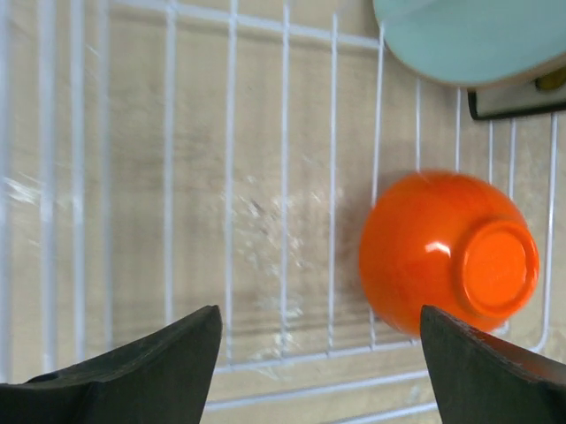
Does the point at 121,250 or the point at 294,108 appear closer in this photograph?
the point at 121,250

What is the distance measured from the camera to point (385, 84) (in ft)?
0.847

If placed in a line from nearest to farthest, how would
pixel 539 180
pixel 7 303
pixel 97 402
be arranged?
1. pixel 97 402
2. pixel 7 303
3. pixel 539 180

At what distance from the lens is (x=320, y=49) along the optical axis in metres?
0.246

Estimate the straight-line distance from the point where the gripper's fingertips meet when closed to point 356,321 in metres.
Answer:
0.127

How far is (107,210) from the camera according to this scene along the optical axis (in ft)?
0.724

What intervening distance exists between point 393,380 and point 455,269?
0.408ft

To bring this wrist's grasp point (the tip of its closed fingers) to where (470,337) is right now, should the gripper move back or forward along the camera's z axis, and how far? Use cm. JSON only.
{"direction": "back", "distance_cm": 4.9}

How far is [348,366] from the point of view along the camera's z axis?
0.261m

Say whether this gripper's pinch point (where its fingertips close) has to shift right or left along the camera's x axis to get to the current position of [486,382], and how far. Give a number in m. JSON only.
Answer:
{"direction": "right", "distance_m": 0.033}

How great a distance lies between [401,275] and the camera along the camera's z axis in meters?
0.203

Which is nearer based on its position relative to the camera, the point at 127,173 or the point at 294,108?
the point at 127,173

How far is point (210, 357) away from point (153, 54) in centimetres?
17.2

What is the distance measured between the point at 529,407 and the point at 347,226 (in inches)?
7.58

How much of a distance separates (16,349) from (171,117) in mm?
147

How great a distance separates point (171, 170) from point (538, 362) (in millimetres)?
200

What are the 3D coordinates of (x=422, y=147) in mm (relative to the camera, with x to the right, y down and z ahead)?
(101, -46, 267)

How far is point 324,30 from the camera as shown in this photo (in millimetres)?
246

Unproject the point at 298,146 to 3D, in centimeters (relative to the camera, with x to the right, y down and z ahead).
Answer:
(1.1, -4.2, 24.5)

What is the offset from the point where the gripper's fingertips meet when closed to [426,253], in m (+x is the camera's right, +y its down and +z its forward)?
(0.062, -0.016, 0.050)

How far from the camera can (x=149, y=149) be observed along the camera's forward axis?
225 millimetres

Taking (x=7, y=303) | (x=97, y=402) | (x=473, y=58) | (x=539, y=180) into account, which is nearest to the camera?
(x=97, y=402)

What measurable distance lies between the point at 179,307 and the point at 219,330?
0.097 m

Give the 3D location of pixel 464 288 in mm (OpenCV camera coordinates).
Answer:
(92, 39, 185)

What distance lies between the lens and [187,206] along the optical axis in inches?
9.08

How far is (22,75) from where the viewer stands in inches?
8.23
